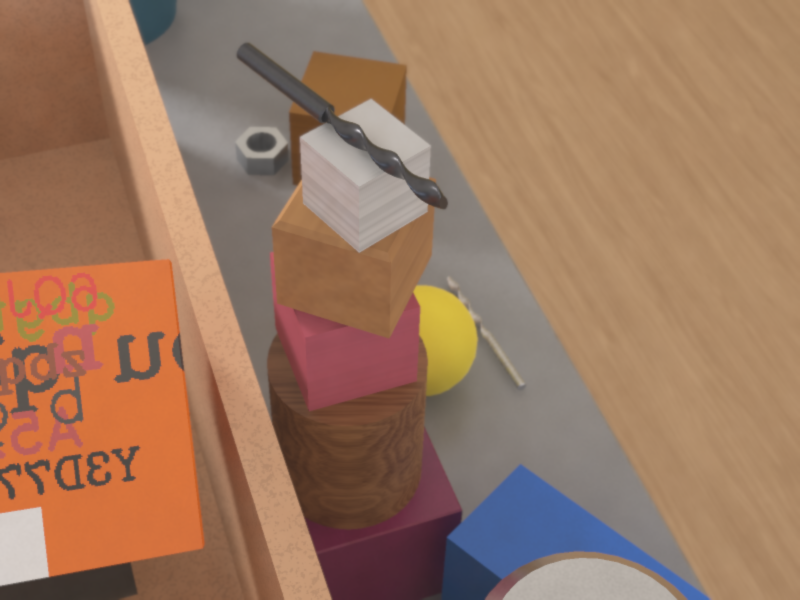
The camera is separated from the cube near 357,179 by 29.6cm.
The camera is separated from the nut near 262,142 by 56.8cm.
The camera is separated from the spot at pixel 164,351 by 31.4cm.
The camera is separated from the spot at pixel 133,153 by 44.1cm.
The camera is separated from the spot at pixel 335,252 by 31.5cm.
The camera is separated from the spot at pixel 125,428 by 30.8cm.
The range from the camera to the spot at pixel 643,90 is 172.4cm.
